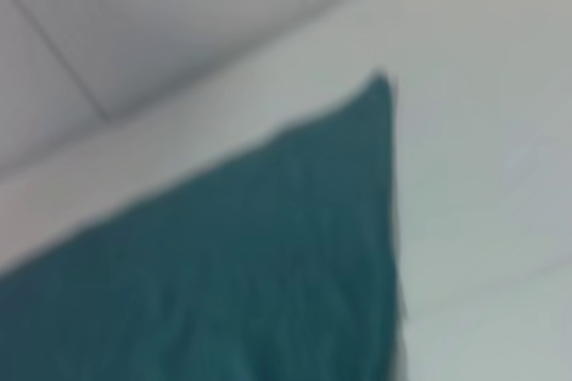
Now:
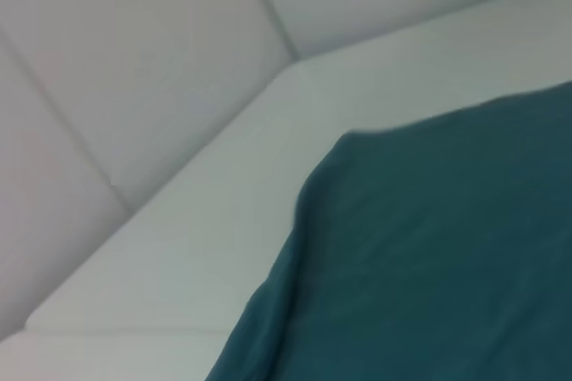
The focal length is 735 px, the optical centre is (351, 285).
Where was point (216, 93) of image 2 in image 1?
out of view
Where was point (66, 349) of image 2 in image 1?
out of view
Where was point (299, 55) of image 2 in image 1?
out of view
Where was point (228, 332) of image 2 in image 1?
out of view
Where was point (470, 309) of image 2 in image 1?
out of view
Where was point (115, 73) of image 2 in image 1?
out of view
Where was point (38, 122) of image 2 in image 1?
out of view
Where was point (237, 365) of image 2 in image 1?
out of view
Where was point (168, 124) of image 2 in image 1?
out of view
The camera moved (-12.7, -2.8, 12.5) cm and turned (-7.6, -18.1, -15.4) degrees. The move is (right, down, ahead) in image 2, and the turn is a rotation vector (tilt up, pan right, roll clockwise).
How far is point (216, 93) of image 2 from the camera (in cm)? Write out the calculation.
In image 1: out of view, so can't triangulate
Estimated depth ≈ 106.0 cm
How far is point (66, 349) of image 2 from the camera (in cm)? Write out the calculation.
In image 1: out of view, so can't triangulate
Estimated depth ≈ 70.5 cm
